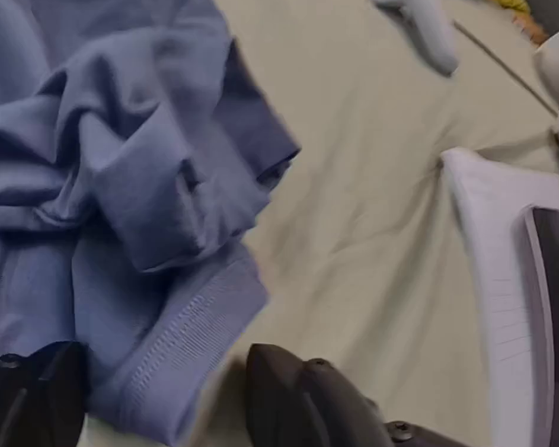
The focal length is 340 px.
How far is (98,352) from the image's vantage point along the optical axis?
0.097m

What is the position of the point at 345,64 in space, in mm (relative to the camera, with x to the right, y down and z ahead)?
(48, -100, 205)

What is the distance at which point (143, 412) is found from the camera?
0.272ft

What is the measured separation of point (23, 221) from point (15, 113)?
42 millimetres

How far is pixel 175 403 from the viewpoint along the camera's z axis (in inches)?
3.34

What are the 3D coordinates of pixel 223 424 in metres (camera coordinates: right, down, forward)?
(-0.015, 0.070, 0.103)

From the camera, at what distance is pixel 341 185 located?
0.160m

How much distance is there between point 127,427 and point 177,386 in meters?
0.024

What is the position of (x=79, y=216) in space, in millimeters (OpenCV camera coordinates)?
(-67, -2, 100)

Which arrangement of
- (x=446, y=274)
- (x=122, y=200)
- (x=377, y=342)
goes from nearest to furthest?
(x=122, y=200) < (x=377, y=342) < (x=446, y=274)

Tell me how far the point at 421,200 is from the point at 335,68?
97 mm

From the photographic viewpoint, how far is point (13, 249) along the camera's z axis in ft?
0.325

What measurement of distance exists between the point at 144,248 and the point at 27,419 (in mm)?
58

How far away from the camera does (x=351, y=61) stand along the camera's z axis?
0.686 ft

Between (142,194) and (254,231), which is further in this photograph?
(254,231)

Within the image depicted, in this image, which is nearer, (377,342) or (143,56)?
(143,56)

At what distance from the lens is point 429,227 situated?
163 millimetres

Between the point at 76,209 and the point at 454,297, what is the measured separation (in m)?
0.167

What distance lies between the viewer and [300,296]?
5.16 inches

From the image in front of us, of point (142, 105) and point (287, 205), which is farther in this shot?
point (287, 205)

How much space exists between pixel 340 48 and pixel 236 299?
0.603 ft

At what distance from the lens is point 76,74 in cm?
9.2

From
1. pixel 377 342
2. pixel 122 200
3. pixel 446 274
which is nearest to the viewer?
pixel 122 200
